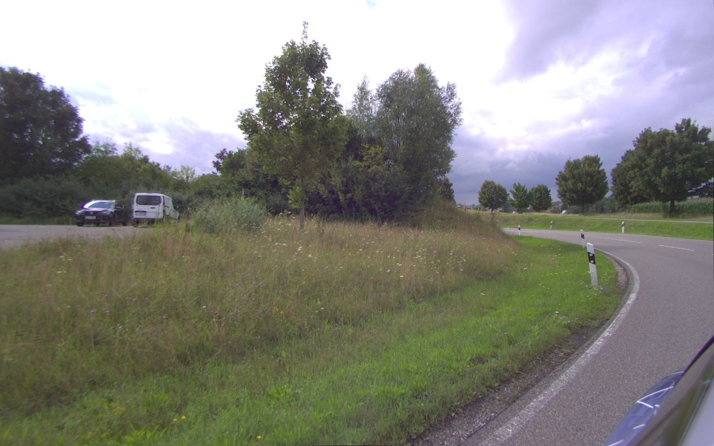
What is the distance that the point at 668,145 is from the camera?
129 ft

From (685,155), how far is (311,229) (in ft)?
144

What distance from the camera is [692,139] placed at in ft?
125

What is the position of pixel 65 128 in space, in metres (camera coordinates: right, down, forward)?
(-23.05, -7.02, 29.69)

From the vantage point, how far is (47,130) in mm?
27815

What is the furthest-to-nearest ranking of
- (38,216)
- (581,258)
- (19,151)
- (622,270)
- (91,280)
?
(19,151), (38,216), (581,258), (622,270), (91,280)

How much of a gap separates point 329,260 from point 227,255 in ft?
7.41

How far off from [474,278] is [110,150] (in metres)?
32.9

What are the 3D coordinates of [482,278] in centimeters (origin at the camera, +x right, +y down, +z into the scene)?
(352, 155, 1001)

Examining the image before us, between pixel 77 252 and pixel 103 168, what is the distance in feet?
94.6

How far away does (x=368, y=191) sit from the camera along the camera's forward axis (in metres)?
22.5

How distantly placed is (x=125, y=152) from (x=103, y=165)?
2.91 meters

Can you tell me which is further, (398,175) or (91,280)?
(398,175)

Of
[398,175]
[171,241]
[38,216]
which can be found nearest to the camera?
[171,241]

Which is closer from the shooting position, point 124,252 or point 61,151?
point 124,252

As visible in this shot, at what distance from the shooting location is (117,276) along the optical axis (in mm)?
5541

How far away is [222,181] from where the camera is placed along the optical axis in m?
29.6

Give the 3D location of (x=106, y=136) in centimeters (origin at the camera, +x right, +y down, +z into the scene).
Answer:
(-2098, -680, 3153)

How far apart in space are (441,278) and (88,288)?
6.77m

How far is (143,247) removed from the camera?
7480 millimetres

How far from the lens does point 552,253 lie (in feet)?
57.3

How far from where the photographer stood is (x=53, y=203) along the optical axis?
957 inches

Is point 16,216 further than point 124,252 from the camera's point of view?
Yes
